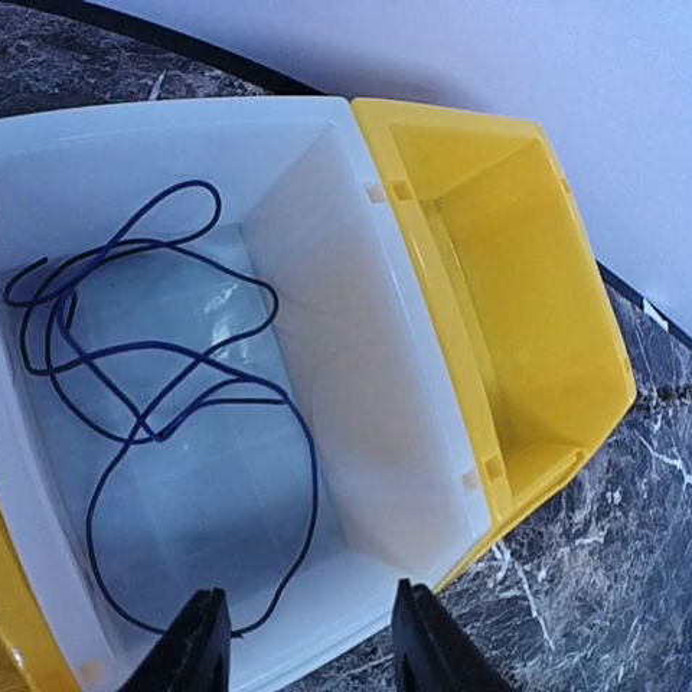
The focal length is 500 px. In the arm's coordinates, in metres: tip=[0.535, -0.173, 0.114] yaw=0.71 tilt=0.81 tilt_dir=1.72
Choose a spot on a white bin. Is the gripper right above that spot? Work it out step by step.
White bin: at (205, 508)
Where the gripper would land: (191, 547)
Error right in the image ~ 0.005 m
Error up in the image ~ 0.015 m
Image right, in the arm's axes = (cos(yaw), sin(yaw)) = (cos(0.71), sin(0.71)) = (0.758, 0.652)
Image up, in the arm's axes = (-sin(yaw), cos(yaw)) = (-0.652, 0.758)
Move = error right * image right + error up * image up = 0.005 * (0.758, 0.652) + 0.015 * (-0.652, 0.758) = (-0.006, 0.015) m
Target = tip + move = (0.535, -0.173) + (-0.006, 0.015) = (0.529, -0.158) m
Distance to move = sqrt((-0.006)**2 + 0.015**2) = 0.016 m
Lined up (within 0.02 m)? 0.016 < 0.02, so yes
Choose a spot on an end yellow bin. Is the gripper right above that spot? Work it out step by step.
End yellow bin: at (475, 180)
Where the gripper would land: (191, 547)
Error right in the image ~ 0.127 m
Error up in the image ~ 0.168 m
Image right, in the arm's axes = (cos(yaw), sin(yaw)) = (cos(0.71), sin(0.71)) = (0.758, 0.652)
Image up, in the arm's axes = (-sin(yaw), cos(yaw)) = (-0.652, 0.758)
Move = error right * image right + error up * image up = 0.127 * (0.758, 0.652) + 0.168 * (-0.652, 0.758) = (-0.013, 0.210) m
Target = tip + move = (0.535, -0.173) + (-0.013, 0.210) = (0.522, 0.037) m
Distance to move = sqrt((-0.013)**2 + 0.210**2) = 0.210 m
Lined up (within 0.02 m)? 0.210 >= 0.02, so no
